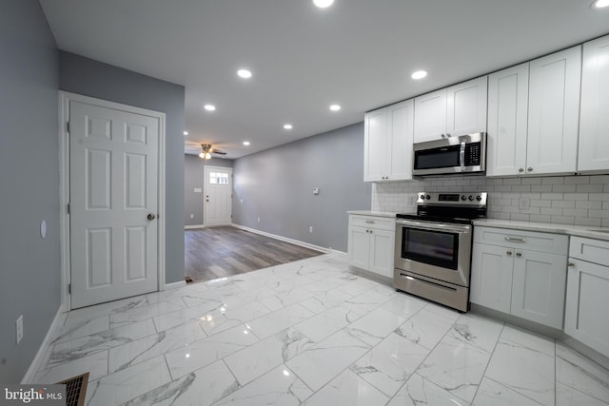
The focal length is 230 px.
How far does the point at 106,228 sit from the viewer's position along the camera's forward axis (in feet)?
8.30

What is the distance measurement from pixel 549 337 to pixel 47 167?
447 centimetres

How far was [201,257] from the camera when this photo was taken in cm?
446

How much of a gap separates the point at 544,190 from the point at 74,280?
4889mm

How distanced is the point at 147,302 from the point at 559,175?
444 centimetres

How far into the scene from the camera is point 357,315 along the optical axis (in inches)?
93.2

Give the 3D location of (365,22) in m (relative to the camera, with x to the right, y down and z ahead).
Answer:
(0.48, -1.43, 1.85)

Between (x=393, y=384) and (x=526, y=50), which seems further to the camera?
(x=526, y=50)

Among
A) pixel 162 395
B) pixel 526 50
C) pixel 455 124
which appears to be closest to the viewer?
pixel 162 395

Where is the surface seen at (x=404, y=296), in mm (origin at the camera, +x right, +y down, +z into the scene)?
(1220, 1133, 2852)

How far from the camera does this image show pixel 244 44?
2145 millimetres

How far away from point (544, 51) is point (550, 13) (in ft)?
2.05

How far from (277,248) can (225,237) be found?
6.49ft

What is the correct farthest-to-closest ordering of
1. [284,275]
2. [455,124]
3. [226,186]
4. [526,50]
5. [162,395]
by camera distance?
[226,186] > [284,275] > [455,124] > [526,50] > [162,395]

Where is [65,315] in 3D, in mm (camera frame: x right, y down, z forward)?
(-2314, 1086, 2270)

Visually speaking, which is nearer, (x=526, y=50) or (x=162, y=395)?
(x=162, y=395)

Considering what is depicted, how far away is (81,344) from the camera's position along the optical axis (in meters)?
1.85

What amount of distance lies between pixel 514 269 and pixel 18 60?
4.00 meters

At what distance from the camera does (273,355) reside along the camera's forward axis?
5.75ft

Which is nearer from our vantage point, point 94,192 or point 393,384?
point 393,384

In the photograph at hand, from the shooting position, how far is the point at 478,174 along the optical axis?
2703 millimetres

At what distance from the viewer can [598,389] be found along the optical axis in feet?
4.88

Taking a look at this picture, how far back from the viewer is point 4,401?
104cm
